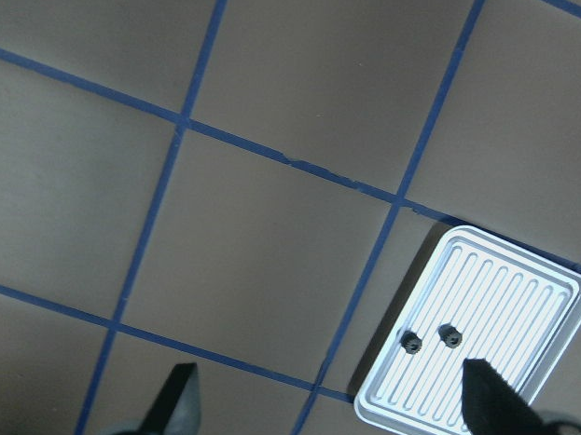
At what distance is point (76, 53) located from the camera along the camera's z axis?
0.423 meters

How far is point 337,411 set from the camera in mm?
517

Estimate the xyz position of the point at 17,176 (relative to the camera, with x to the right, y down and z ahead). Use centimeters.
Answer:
(-28.1, -4.2, 44.8)

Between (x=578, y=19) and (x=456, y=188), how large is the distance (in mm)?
205

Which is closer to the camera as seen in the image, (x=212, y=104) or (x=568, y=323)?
(x=212, y=104)

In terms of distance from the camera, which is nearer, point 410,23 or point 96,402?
point 410,23

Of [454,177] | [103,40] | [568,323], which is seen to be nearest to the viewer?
[103,40]

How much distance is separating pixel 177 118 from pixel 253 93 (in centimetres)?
8.0

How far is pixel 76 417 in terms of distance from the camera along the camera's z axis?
0.511 metres

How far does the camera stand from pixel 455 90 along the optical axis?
17.30 inches

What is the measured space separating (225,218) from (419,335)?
25.7 cm

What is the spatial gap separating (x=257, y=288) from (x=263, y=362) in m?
0.092

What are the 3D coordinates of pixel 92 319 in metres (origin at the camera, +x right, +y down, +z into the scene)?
(-0.219, 0.113, 0.484)

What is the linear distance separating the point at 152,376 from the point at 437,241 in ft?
1.173

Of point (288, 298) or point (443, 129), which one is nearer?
point (443, 129)

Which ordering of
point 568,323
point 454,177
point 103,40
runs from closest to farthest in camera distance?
point 103,40, point 454,177, point 568,323

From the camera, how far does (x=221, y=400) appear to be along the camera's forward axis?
510 mm

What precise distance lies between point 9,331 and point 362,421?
418mm

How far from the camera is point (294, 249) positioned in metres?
0.472

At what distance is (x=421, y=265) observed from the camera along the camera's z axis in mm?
480

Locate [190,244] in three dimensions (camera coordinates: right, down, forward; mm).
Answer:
(-107, 29, 468)

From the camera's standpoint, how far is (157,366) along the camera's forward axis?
49.9 cm

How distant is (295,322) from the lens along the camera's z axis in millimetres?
491
